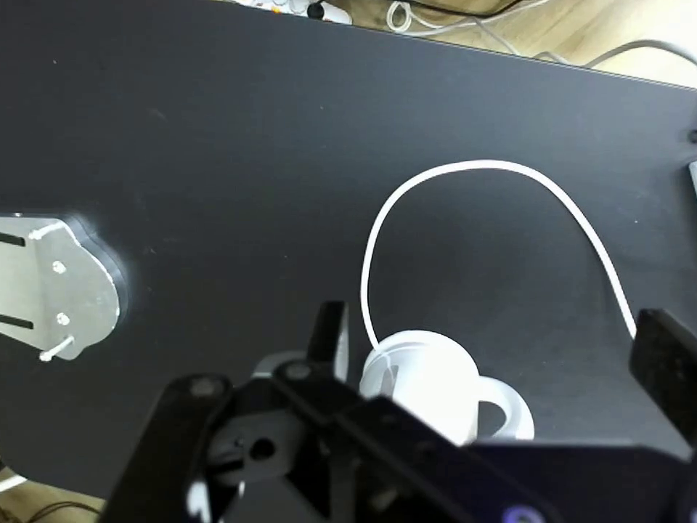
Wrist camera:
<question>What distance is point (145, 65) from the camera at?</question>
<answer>556 mm.</answer>
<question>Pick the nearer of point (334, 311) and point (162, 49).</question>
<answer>Point (334, 311).</answer>
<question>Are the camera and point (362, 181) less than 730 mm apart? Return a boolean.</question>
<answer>True</answer>
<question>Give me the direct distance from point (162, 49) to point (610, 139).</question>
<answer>444 mm.</answer>
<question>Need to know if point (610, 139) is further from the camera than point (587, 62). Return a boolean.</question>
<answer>False</answer>
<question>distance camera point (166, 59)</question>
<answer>549 mm.</answer>
